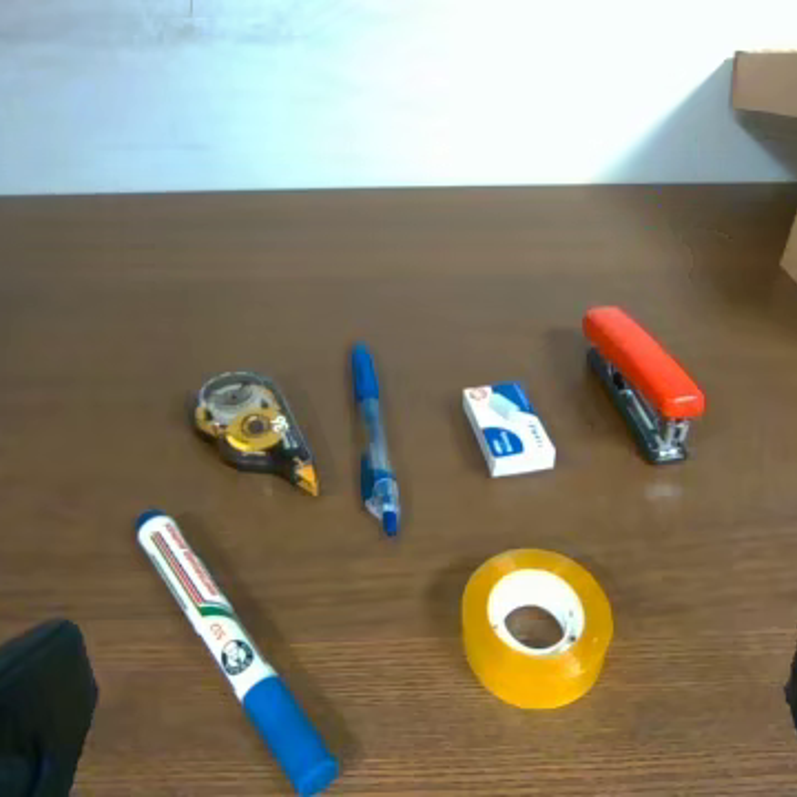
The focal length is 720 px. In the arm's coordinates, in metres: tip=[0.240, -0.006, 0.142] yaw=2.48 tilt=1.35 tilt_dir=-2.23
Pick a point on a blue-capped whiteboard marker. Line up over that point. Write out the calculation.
Blue-capped whiteboard marker: at (268, 707)
Where the gripper would land: below the image
Offset right in the image: about -0.059 m
Offset up in the image: about 0.068 m
Image right, in the arm's axes = (cos(yaw), sin(yaw)) = (cos(2.48), sin(2.48)) = (-0.789, 0.614)
Image up, in the arm's axes = (-sin(yaw), cos(yaw)) = (-0.614, -0.789)
Move = offset right * image right + offset up * image up = -0.059 * (-0.789, 0.614) + 0.068 * (-0.614, -0.789) = (0.005, -0.090) m
Goal = tip + move = (0.240, -0.006) + (0.005, -0.090) = (0.245, -0.096) m
Length of the move = sqrt(0.005^2 + (-0.090)^2) = 0.090 m
Lined up before the move (within 0.02 m)? 0.090 >= 0.02, so no
